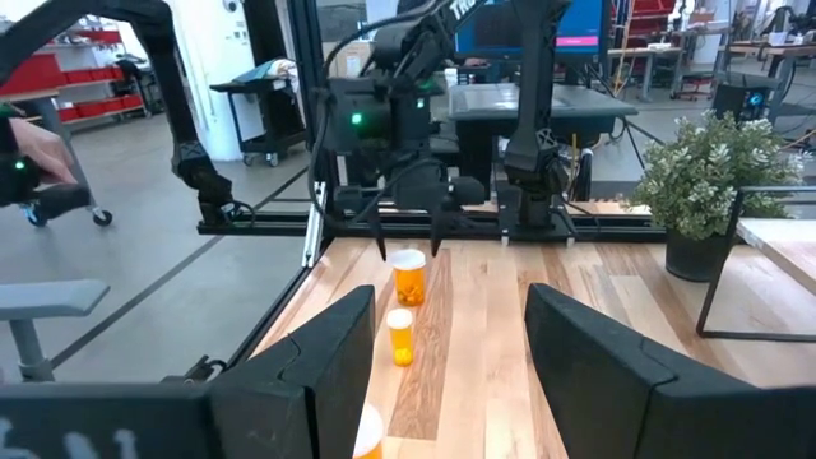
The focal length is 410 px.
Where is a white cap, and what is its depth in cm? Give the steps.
Position in the image: (406, 259)
Edges: (390, 259), (425, 259)
Span in pixels = 425 - 390 = 35 px
Actual span ≈ 4.6 cm
Depth = focal length × actual span / span in pixels = 410 × 4.6 / 35 = 53.9 cm
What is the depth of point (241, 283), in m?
2.198
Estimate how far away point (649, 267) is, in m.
0.613
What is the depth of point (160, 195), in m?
3.513
